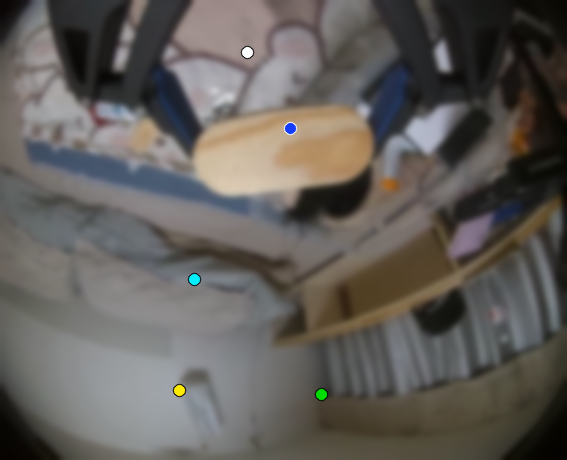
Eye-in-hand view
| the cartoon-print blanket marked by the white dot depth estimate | 27.1 cm |
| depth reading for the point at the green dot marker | 101.2 cm |
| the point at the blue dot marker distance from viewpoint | 8.9 cm |
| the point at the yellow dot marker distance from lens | 69.6 cm |
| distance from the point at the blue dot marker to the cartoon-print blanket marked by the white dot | 29.2 cm |
